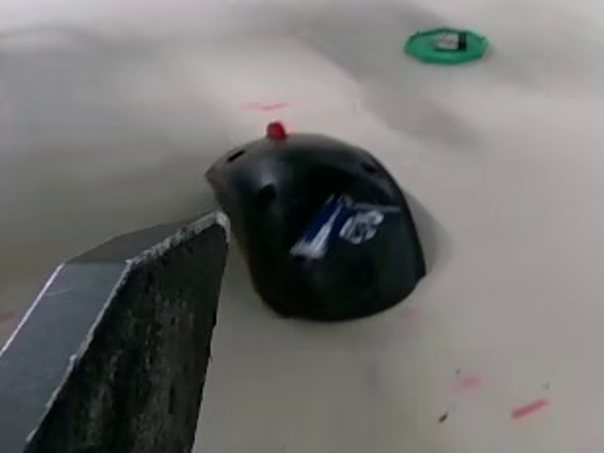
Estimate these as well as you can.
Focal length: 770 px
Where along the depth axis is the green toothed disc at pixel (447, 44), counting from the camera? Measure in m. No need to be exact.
0.44 metres.

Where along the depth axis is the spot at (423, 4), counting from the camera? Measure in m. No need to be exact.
0.51 metres.

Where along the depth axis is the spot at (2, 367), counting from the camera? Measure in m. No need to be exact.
0.07 metres.

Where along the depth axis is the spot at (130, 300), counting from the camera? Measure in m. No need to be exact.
0.08 metres.

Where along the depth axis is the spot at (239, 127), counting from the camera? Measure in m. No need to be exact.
0.38 metres.

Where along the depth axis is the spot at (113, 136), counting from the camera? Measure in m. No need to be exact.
0.38 metres.

